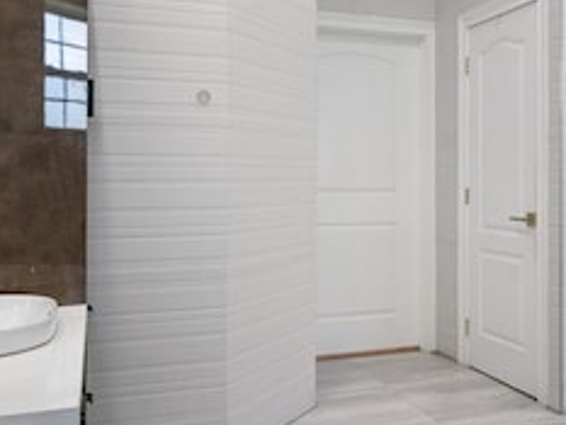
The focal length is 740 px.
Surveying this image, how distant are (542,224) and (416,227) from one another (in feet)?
4.29

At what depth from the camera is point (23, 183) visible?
2.57 m

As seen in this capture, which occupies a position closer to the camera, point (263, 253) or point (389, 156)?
point (263, 253)

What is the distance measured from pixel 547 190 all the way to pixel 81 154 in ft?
6.99

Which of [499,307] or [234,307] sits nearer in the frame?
[234,307]

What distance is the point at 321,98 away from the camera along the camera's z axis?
15.1ft

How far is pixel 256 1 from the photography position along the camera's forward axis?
323 centimetres

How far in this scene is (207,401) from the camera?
310 centimetres

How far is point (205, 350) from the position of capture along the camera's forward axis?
10.1 ft

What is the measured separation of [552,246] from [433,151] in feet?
4.67

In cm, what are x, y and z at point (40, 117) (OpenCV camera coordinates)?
(-76, -31, 258)

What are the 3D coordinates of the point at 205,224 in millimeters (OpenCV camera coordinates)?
(-288, 44, 3076)

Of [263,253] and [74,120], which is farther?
[263,253]

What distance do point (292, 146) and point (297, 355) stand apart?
3.27ft

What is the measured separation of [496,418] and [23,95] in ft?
7.95

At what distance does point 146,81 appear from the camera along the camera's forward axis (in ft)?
9.88

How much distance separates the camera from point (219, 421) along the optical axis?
3115mm

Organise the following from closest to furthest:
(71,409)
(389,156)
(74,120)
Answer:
(71,409), (74,120), (389,156)

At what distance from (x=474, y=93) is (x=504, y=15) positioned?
1.69 feet

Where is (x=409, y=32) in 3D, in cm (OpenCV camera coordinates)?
(81, -115, 462)

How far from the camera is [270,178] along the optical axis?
3369mm

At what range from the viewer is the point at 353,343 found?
4.72 meters

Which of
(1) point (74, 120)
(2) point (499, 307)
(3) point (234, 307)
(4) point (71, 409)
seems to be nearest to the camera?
(4) point (71, 409)
